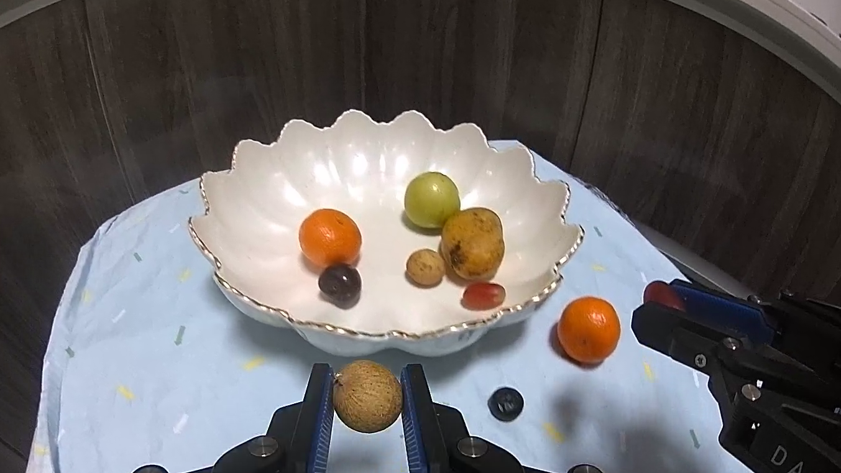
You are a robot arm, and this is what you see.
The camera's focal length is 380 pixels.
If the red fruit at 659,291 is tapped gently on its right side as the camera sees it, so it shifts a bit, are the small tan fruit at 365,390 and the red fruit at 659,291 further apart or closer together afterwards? closer together
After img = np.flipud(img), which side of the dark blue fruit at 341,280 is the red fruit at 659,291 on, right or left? right
